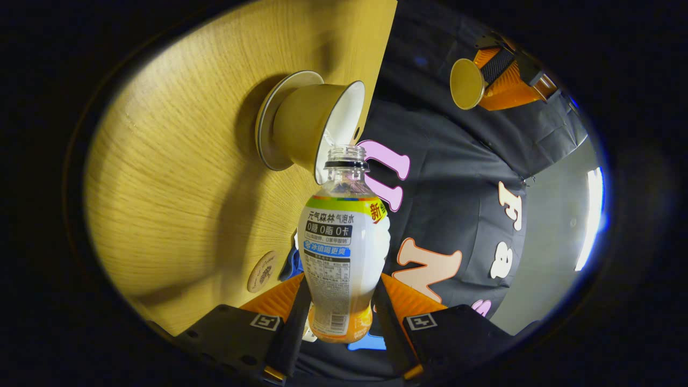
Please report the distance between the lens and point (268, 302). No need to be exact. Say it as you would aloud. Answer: nine centimetres
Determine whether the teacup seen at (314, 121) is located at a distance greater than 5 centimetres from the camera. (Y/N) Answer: Y
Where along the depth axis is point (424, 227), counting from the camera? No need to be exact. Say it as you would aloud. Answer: sixty-six centimetres
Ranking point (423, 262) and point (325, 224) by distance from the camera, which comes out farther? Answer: point (423, 262)
